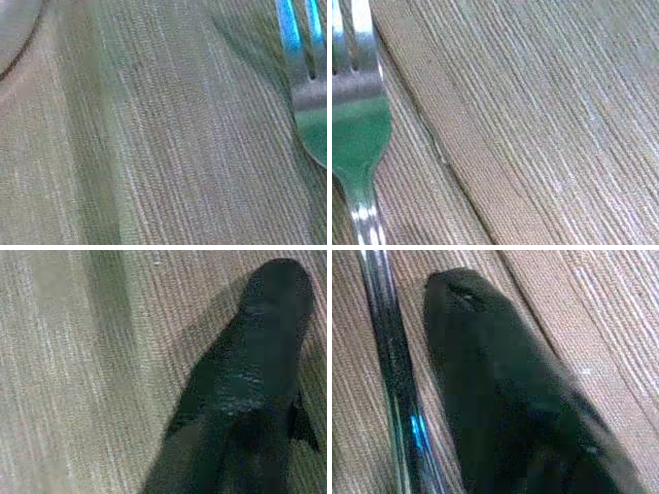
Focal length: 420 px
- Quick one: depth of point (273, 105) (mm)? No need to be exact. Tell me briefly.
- 119 mm, roughly.
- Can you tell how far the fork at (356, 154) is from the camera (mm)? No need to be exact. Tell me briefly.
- It's roughly 102 mm from the lens.
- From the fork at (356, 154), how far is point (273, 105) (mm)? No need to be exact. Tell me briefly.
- I get 33 mm.
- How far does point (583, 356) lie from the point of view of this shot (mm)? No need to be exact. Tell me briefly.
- Around 101 mm.
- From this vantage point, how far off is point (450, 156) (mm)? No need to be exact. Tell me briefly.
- The camera is 113 mm from point (450, 156).
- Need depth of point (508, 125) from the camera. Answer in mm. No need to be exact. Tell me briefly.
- 112 mm, roughly.
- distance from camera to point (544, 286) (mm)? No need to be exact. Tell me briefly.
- Estimated at 105 mm.
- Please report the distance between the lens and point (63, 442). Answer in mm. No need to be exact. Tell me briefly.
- It's 105 mm away.
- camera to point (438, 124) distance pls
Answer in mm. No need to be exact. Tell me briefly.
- The depth is 114 mm.
